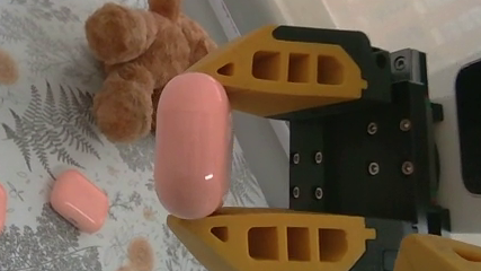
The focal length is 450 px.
<question>Say the brown teddy bear is blown rightward. Does it drift toward the middle or the edge of the image?</question>
<answer>the middle</answer>
<question>If you counted objects on each side of the photo's vertical midline, which side's count, right or left, would leave out the brown teddy bear?</question>
<answer>right</answer>
